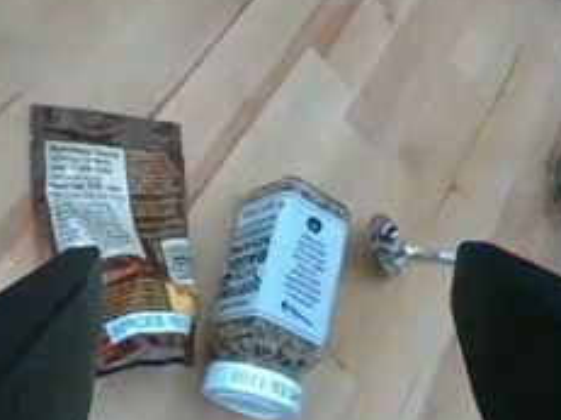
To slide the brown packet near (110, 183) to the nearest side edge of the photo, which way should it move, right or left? left
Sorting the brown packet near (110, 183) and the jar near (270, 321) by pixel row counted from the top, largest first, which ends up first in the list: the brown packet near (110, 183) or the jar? the jar
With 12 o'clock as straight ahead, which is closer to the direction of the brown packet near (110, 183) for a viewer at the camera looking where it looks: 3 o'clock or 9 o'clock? 9 o'clock
